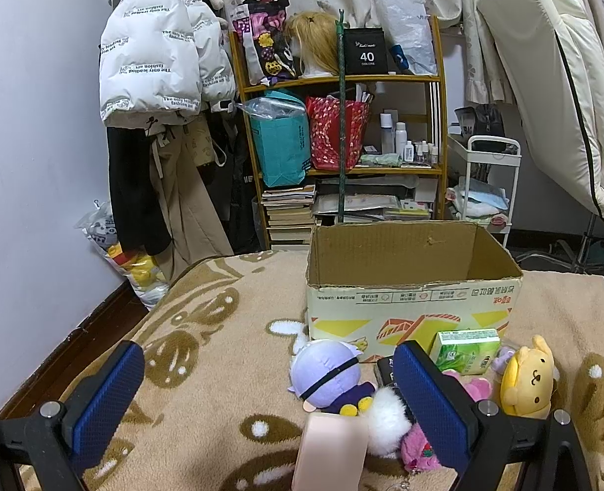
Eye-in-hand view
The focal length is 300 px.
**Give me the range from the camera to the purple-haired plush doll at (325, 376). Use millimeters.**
268 mm

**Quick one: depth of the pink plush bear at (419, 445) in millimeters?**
202 mm

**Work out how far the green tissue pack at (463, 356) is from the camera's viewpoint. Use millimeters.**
275 mm

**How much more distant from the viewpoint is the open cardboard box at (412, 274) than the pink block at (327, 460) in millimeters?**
237 mm

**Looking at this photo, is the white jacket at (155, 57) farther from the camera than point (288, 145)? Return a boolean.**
False

